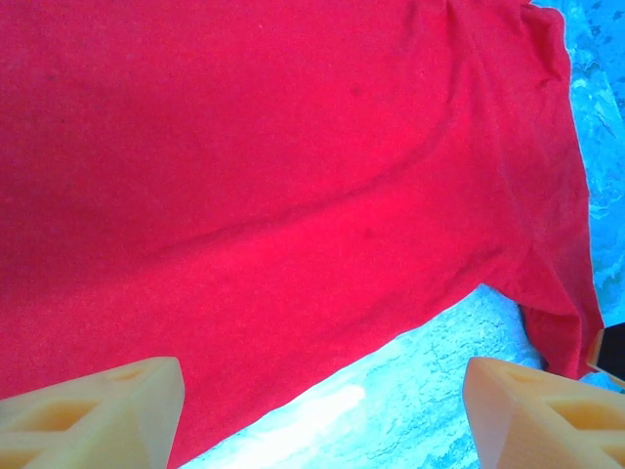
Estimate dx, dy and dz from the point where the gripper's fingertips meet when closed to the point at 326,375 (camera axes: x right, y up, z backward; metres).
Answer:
(0.004, -0.052, -0.143)

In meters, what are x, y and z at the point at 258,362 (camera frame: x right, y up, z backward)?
(-0.033, -0.072, -0.216)

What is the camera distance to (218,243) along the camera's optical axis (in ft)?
0.710

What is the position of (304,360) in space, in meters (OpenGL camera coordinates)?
(-0.008, -0.075, -0.230)

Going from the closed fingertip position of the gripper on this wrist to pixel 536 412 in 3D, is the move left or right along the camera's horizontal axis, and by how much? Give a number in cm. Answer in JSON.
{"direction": "right", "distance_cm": 3.6}

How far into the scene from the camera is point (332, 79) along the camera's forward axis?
279mm

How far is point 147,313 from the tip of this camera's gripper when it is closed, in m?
0.133

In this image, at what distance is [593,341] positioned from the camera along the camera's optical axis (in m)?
0.341

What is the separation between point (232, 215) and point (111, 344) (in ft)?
0.298

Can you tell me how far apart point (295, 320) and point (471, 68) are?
0.292 meters

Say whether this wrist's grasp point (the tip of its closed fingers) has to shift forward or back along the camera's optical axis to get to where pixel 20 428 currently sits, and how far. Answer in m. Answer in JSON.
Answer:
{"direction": "back", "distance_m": 0.031}

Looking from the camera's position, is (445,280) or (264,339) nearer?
(264,339)

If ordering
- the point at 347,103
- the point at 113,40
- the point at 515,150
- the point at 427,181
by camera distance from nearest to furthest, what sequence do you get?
the point at 113,40 → the point at 347,103 → the point at 427,181 → the point at 515,150

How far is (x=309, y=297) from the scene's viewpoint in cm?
23.9

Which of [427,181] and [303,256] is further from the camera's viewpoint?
[427,181]

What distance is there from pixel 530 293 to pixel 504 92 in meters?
0.197

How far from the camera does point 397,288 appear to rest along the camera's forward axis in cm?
27.4

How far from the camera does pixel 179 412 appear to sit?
9.4 cm

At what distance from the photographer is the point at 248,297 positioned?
22.0 centimetres

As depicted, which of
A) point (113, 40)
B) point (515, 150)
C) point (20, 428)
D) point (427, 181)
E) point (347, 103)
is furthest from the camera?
point (515, 150)

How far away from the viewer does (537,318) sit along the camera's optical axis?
1.107 ft

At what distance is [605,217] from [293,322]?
0.429m

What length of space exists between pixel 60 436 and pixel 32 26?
8.40 inches

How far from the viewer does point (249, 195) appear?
231 millimetres

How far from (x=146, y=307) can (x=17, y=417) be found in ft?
0.439

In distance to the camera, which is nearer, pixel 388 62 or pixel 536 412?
pixel 536 412

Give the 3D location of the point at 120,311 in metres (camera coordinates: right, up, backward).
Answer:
(-0.097, -0.037, -0.187)
